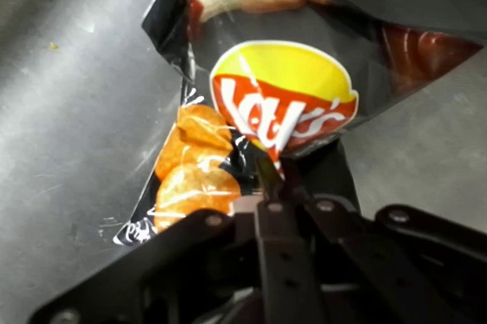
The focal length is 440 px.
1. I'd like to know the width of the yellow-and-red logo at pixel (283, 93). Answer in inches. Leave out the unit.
1.6
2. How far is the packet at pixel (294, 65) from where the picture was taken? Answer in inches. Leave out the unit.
5.7
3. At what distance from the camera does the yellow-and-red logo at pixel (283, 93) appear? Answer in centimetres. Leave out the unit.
14.6
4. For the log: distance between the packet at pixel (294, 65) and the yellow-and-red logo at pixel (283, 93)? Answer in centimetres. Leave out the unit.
1.0
